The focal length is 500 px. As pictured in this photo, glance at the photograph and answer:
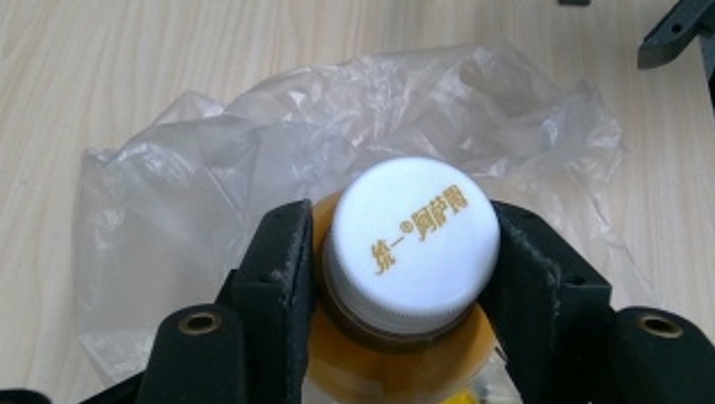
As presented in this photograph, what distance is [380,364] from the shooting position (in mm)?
93

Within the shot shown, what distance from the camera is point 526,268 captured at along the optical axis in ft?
0.26

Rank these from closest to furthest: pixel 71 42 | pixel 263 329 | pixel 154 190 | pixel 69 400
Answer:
pixel 263 329 < pixel 154 190 < pixel 69 400 < pixel 71 42

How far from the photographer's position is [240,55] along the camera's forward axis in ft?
0.99

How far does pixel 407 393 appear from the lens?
9.5 cm

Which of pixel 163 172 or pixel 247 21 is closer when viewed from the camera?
pixel 163 172

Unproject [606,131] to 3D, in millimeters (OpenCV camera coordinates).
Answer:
(132, -37, 263)

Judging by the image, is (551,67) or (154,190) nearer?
(154,190)

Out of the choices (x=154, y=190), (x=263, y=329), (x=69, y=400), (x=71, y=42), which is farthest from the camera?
(x=71, y=42)

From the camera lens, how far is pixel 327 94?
0.832 ft

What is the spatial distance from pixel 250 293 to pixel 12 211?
0.25 meters

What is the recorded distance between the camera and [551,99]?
279 mm

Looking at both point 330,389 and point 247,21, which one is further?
point 247,21

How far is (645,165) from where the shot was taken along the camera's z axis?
28.7 cm

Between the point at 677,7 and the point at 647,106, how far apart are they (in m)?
0.14

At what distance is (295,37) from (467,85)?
0.11m

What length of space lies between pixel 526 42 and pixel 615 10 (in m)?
0.07

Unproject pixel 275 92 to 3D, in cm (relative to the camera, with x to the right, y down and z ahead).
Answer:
(-3.8, -5.1, 23.2)

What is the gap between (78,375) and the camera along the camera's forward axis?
22.7 centimetres

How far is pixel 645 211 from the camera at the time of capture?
10.85 inches

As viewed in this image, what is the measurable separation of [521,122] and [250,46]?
0.17 m

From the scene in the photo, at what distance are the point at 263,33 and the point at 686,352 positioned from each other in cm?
29.5

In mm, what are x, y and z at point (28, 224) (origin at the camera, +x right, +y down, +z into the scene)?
(-171, 12, 254)
